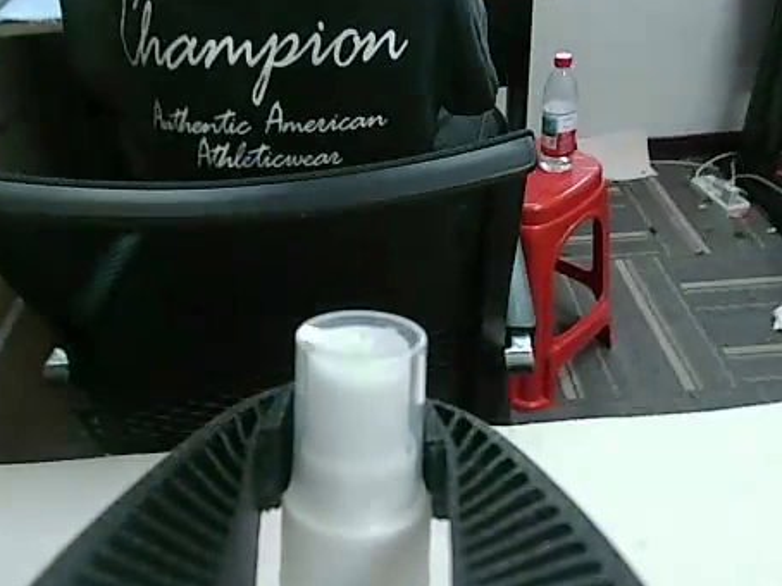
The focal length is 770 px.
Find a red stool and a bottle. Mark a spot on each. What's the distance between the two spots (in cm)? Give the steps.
Red stool: at (564, 200), depth ≈ 144.8 cm
Bottle: at (560, 93), depth ≈ 145.5 cm
Offset across the image ≈ 20.0 cm
Depth offset = 145.5 - 144.8 = 0.7 cm
Distance = √(offset across the image² + depth offset²) = √(20.0² + 0.7²) = 20.0 cm
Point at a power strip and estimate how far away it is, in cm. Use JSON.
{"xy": [717, 188], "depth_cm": 220.7}
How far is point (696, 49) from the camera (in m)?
2.271
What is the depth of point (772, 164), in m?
2.281
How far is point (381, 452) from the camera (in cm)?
12.6
